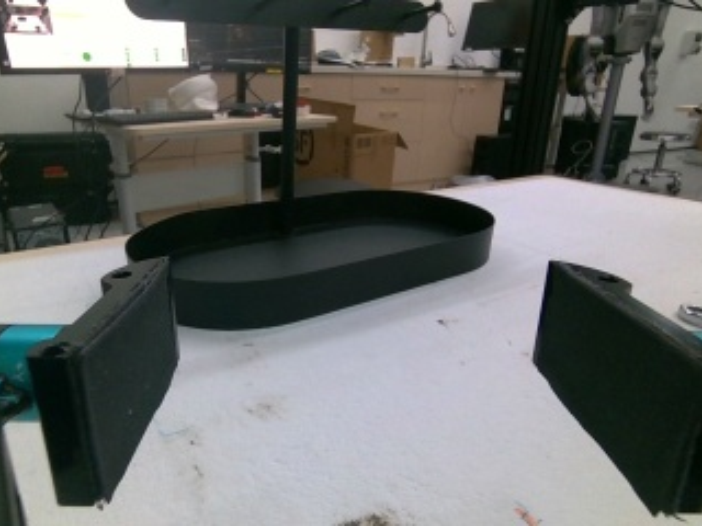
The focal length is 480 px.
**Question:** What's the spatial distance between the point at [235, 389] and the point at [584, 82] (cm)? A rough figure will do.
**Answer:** 379

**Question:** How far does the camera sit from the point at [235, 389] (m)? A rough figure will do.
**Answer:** 0.22

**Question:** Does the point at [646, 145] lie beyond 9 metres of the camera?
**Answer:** no

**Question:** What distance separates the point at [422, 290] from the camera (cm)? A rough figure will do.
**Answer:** 33

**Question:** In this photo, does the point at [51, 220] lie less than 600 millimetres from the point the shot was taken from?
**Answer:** no

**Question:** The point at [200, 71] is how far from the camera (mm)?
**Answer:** 1750

